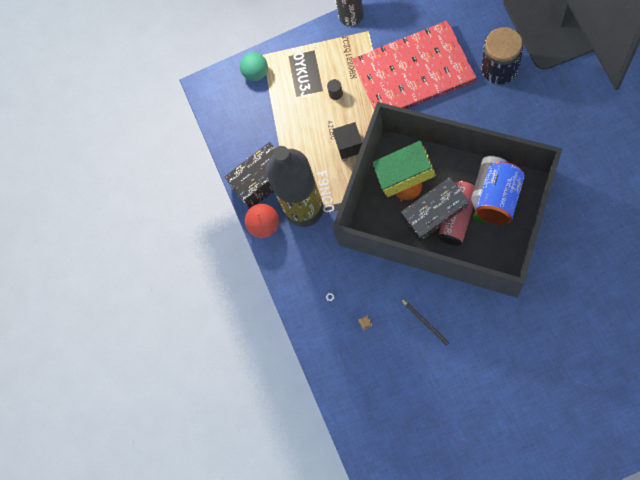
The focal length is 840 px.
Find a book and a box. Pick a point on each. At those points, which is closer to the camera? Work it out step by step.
Book: pixel (415, 68), depth ≈ 194.3 cm
Box: pixel (434, 209), depth ≈ 172.6 cm
Compare the depths: 172.6 < 194.3
Answer: box
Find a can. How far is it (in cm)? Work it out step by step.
Pixel: (500, 193)
Edge pixels: (491, 222), (509, 163)
Apparent size = sqrt((509 - 491)^2 + (222 - 163)^2) = 62 px
Physical size ≈ 12.4 cm
Depth = focal length * physical size / apparent size = 840 * 12.4 / 62 = 168.0 cm
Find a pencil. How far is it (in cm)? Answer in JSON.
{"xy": [425, 322], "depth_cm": 177.2}
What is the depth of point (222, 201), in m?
2.581
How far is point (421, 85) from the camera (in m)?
1.928
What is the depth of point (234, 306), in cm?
247.4
